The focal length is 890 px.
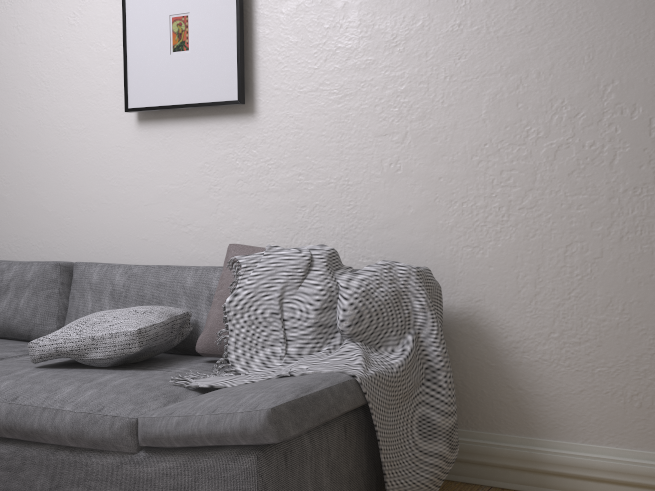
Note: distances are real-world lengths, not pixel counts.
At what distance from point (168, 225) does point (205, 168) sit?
11.8 inches

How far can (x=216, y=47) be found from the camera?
340cm

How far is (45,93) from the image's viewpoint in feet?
13.0

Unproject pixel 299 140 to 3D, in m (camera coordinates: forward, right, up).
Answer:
(3.31, -0.10, 0.39)

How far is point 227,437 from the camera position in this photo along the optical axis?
2078mm

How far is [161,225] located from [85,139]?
550 mm

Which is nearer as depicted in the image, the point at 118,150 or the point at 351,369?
the point at 351,369

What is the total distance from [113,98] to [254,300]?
1.41 metres

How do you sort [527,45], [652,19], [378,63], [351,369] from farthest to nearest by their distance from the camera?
[378,63] > [527,45] > [652,19] > [351,369]

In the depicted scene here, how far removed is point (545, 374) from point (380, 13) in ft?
4.49

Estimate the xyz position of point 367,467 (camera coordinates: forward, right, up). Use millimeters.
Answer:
(2529, 115, -637)

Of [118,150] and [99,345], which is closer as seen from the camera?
[99,345]

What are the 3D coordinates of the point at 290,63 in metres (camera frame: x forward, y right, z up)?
(3.32, -0.14, 0.68)

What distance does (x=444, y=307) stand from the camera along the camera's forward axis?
3.05 metres

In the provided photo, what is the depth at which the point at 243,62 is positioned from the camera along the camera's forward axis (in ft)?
11.0

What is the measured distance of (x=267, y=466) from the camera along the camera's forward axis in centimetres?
208

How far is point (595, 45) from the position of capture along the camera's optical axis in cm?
275

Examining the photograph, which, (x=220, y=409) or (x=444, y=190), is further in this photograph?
(x=444, y=190)

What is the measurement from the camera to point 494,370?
2.97 m

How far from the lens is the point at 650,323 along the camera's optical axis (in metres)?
2.70

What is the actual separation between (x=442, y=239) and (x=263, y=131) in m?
0.84

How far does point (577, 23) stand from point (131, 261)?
203 cm

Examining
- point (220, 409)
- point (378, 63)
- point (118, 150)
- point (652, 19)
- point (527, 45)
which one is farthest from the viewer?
point (118, 150)
